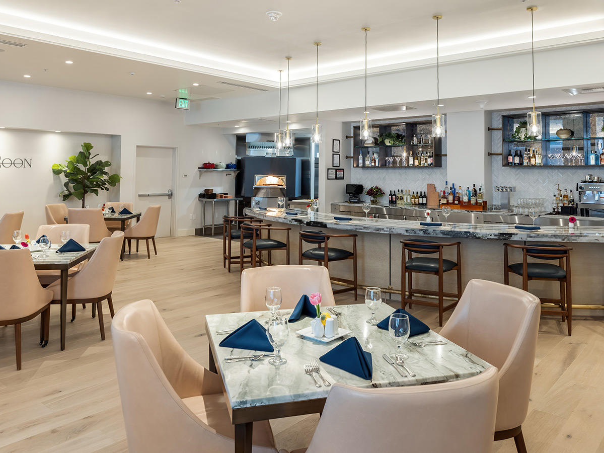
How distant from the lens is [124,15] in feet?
17.1

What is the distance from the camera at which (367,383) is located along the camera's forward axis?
149cm

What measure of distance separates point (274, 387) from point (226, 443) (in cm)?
28

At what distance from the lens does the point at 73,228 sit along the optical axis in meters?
4.75

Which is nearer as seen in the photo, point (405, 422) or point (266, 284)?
point (405, 422)

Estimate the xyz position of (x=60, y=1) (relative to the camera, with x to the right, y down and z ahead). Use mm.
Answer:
(-2651, -2464, 4871)

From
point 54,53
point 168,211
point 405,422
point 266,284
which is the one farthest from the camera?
point 168,211

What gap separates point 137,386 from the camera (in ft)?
4.75

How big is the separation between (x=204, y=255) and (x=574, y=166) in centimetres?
627

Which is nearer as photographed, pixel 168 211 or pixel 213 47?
pixel 213 47

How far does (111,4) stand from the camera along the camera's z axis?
15.9 ft

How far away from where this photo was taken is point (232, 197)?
1106cm

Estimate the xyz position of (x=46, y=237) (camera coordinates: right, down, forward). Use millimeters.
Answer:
(-2394, 101, 4166)

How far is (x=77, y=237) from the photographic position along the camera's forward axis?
15.3 ft

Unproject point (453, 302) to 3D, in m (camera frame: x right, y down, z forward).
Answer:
(1.64, 0.82, 4.79)

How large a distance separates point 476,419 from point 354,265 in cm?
402

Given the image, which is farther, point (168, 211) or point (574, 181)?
point (168, 211)

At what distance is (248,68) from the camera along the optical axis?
24.7 feet

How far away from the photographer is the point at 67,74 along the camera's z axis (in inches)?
286

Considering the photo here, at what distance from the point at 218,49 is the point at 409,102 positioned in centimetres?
290

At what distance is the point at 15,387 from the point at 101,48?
4.58 metres

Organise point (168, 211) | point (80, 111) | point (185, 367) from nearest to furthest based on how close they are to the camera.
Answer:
point (185, 367) < point (80, 111) < point (168, 211)

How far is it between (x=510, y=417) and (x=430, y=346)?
431 mm
